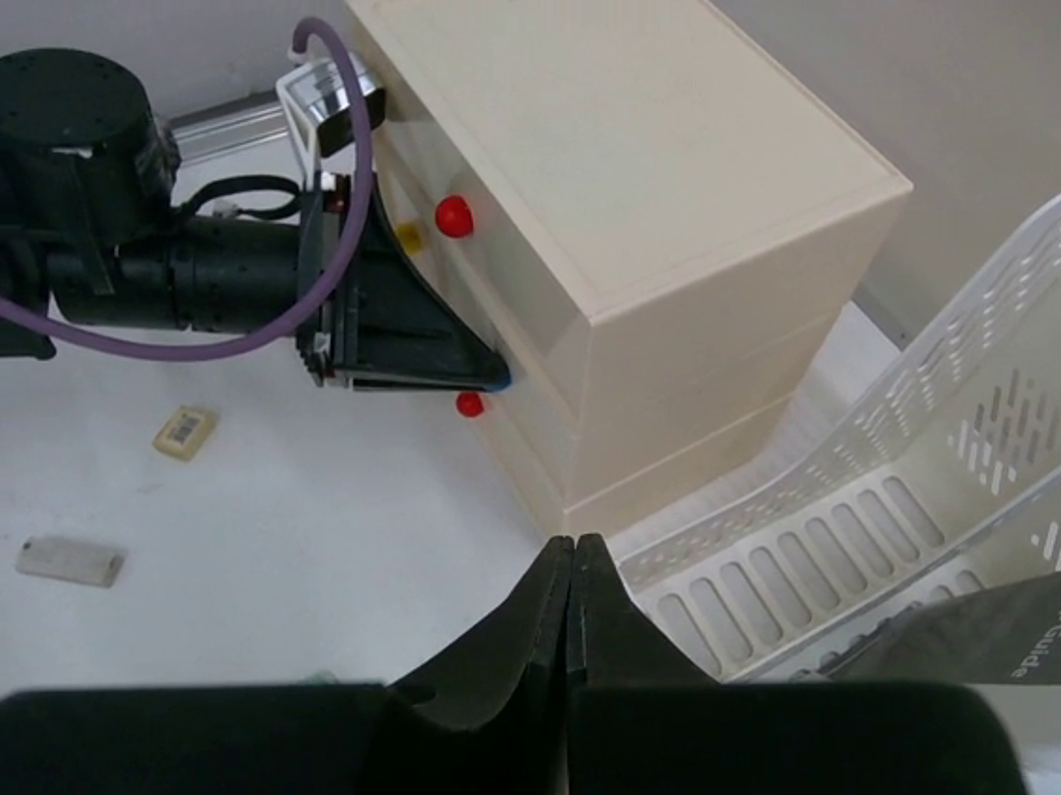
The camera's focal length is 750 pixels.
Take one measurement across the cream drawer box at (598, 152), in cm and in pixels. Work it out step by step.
True size ~ 17.7 cm
Edges: (467, 254), (746, 38)
Apparent size = sqrt((746 - 467)**2 + (254 - 38)**2) = 353 px
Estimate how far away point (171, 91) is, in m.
0.698
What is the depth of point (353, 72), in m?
0.346
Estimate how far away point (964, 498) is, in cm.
48.7
